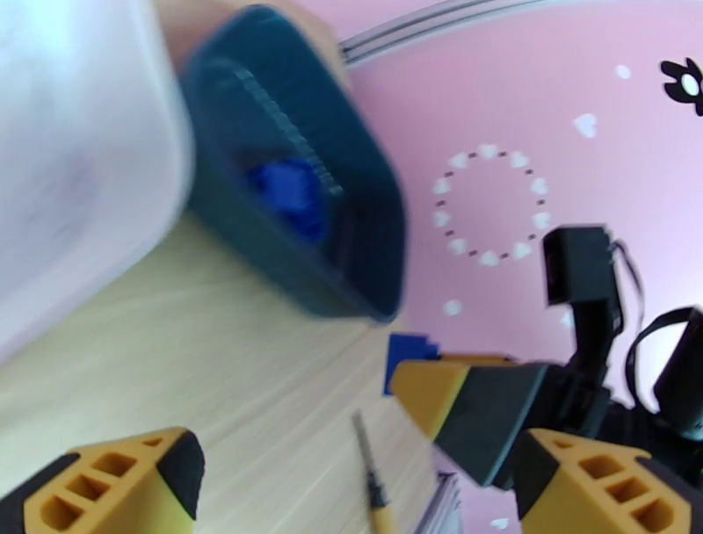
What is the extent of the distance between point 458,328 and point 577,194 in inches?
10.40

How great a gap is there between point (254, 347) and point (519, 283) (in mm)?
388

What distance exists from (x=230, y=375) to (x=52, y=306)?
147 millimetres

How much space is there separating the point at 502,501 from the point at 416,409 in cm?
57.7

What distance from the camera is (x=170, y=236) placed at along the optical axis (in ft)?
0.642

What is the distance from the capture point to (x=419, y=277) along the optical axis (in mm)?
546

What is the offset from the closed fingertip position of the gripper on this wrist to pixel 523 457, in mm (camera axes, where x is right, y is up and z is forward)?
(44, -2, -6)

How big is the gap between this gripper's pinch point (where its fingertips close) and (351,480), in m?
0.258

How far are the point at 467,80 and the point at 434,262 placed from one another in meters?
0.276

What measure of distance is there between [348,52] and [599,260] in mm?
504

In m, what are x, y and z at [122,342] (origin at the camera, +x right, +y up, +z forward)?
(-0.118, -0.034, 0.157)

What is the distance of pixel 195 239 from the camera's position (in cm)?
21.2

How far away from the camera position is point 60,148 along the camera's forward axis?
0.130 metres

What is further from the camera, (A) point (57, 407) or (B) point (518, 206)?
(B) point (518, 206)

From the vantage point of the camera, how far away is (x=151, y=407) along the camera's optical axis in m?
0.163

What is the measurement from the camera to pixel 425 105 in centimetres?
49.4

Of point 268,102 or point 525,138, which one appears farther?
point 525,138

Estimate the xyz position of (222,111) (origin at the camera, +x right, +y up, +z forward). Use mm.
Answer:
(-97, 121, 240)

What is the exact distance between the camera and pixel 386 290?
0.312 meters

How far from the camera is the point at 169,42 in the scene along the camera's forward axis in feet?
0.648

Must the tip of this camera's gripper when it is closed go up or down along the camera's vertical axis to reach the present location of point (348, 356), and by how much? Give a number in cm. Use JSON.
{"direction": "down", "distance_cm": 2.7}

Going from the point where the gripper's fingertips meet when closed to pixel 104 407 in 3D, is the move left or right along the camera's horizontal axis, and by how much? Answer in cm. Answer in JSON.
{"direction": "left", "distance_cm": 12.5}

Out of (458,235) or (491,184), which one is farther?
(458,235)

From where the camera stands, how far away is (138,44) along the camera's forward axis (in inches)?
4.61

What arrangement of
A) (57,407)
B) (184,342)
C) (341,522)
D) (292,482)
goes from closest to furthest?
(57,407), (184,342), (292,482), (341,522)

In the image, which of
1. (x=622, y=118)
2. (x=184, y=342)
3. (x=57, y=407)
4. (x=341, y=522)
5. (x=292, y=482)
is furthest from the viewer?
(x=622, y=118)

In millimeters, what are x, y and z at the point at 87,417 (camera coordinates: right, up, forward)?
(-127, -68, 128)
